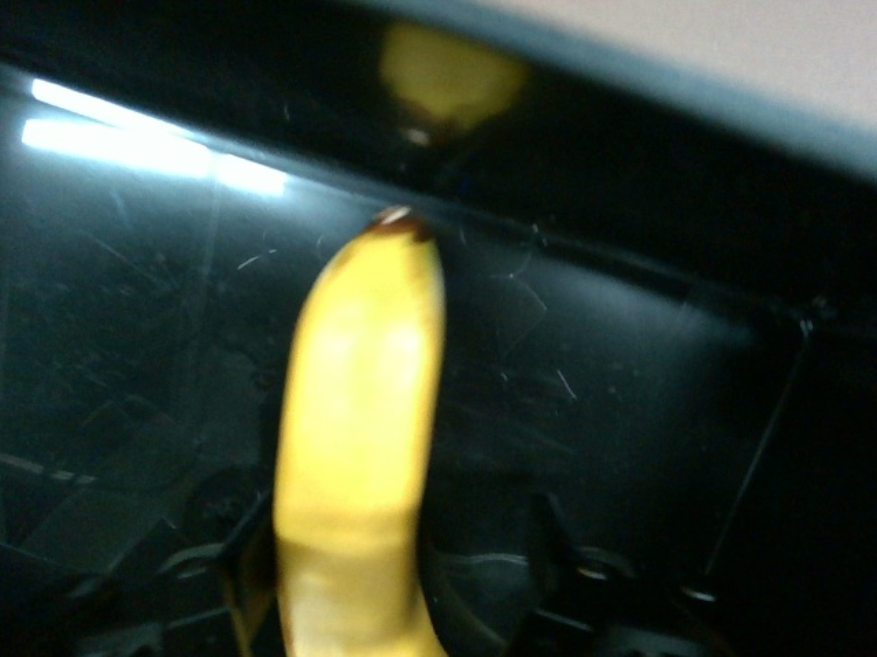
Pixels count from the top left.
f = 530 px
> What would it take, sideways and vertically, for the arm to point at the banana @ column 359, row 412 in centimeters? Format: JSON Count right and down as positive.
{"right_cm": -1.0, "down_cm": -4.5}
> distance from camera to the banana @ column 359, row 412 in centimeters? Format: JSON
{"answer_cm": 13.3}
